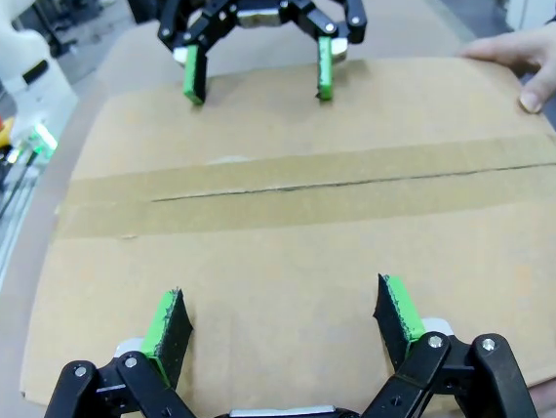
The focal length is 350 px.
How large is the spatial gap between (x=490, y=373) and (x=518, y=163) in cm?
16.2

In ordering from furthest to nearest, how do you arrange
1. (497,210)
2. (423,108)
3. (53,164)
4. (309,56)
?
(309,56), (53,164), (423,108), (497,210)

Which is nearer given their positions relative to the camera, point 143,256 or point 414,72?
point 143,256

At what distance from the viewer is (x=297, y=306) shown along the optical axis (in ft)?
0.47

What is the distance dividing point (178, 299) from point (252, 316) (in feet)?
0.10

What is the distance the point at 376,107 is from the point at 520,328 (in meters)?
0.16

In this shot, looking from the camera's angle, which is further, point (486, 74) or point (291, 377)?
point (486, 74)

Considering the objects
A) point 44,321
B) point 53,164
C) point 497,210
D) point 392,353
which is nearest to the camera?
point 392,353

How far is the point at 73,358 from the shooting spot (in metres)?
0.14

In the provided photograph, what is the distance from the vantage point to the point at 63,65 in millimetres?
2350

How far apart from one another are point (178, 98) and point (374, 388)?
222mm

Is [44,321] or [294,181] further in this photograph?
[294,181]

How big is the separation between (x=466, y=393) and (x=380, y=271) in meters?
0.08

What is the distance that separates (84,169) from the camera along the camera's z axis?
0.673 ft

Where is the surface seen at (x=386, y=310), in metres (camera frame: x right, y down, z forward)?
(0.039, 0.036, 0.119)

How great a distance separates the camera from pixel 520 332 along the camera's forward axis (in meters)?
0.13

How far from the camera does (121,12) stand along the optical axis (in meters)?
2.87

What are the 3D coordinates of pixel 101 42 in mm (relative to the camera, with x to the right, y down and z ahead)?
(-1440, -1379, 2465)

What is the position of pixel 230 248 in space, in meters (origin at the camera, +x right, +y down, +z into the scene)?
(-0.022, 0.019, 0.168)

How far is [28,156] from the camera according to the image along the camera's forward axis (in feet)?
1.85

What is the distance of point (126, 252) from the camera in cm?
16.7

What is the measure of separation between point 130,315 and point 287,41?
1.535ft

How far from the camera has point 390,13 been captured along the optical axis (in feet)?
1.75
